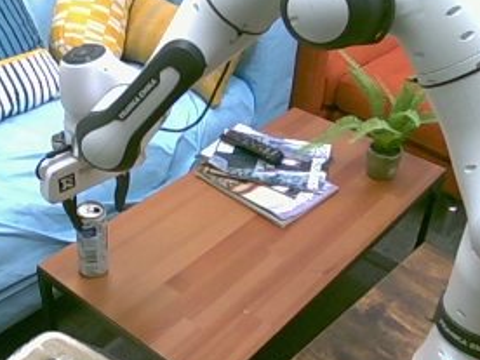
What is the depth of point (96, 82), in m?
1.041
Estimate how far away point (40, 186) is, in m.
1.155
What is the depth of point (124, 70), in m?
1.042
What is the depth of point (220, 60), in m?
0.894
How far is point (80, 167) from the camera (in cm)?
115.6
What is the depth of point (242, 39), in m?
0.881
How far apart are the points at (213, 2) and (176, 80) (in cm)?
10.9
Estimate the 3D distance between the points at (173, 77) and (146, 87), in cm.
4.0
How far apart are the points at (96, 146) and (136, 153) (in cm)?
5.7
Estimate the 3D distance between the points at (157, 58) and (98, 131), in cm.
14.3
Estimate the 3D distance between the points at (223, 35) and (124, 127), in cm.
18.9
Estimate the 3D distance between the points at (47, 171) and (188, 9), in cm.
38.4
